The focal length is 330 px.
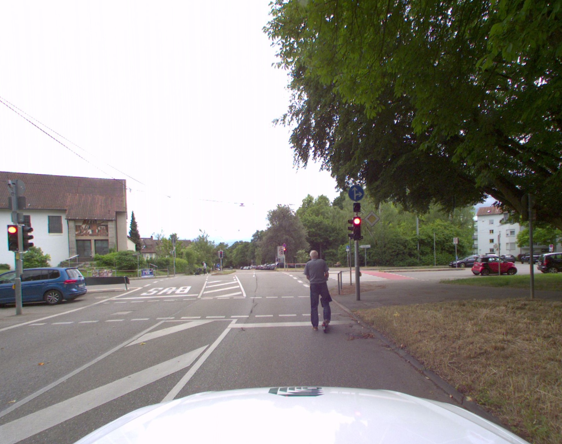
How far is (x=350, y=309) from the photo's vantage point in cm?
957

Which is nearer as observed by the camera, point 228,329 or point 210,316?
point 228,329

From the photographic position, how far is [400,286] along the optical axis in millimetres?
16468

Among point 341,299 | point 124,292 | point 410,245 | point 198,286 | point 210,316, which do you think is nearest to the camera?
point 210,316

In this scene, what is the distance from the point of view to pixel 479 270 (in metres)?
24.4

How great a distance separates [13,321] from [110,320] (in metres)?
3.36

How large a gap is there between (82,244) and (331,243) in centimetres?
4080

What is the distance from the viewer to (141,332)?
7.19 metres

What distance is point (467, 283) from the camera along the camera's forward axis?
1540 centimetres

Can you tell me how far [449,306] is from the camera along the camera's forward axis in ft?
24.7

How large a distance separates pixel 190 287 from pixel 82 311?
8.75 m

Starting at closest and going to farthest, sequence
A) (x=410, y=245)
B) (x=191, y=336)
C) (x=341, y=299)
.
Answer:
(x=191, y=336), (x=341, y=299), (x=410, y=245)

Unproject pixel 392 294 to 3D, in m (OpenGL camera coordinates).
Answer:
(4.57, -2.93, -12.86)

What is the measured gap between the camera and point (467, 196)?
633 inches

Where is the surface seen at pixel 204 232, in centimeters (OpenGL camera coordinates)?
(-1453, -212, -6343)

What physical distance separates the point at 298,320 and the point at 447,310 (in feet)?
11.8

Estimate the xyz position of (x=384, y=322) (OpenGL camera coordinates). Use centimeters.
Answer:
(217, -207, -654)

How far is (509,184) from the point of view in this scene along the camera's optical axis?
13.8m

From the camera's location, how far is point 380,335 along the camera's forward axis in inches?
252

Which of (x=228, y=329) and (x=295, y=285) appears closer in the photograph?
(x=228, y=329)

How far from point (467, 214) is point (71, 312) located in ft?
160

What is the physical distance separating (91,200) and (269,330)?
4699 centimetres

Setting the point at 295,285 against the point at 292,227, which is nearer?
the point at 295,285
